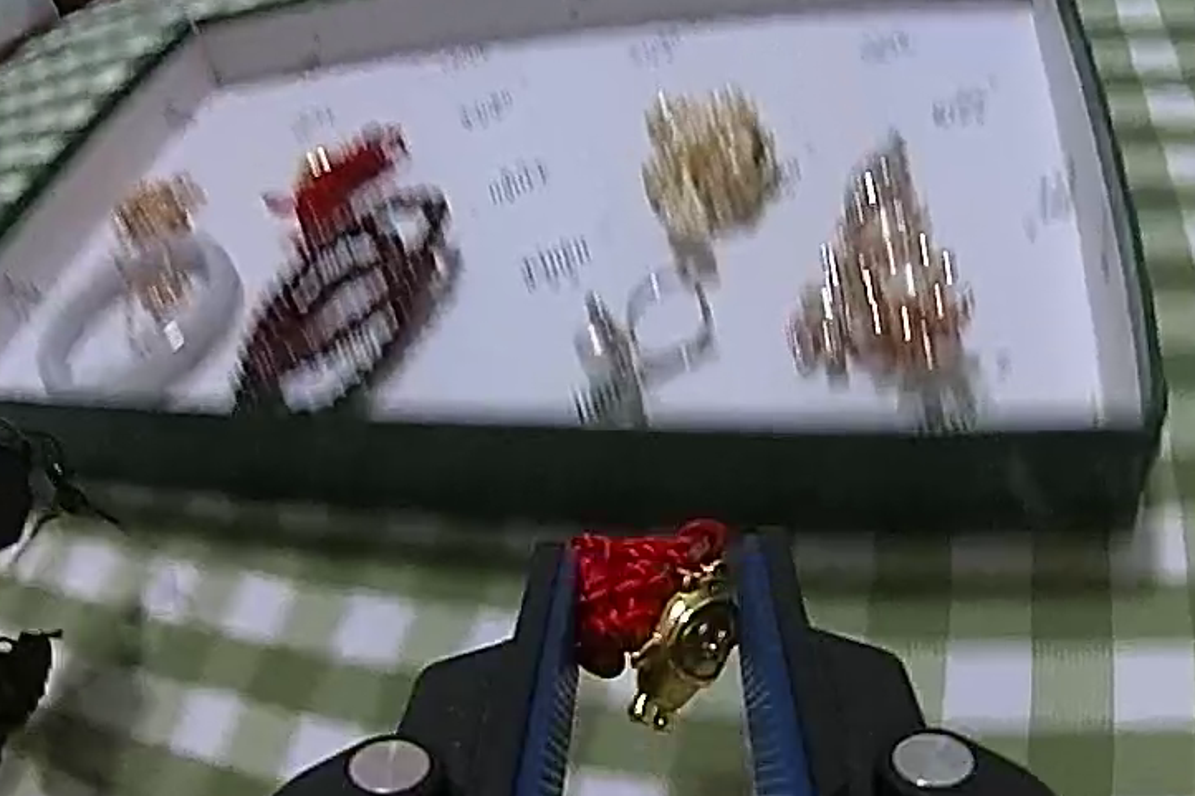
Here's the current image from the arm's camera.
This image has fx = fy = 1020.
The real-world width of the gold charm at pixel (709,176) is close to 3.4 cm.
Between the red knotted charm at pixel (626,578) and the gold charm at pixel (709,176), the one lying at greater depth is the gold charm.
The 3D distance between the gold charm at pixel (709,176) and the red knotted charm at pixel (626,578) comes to 14.5 cm.
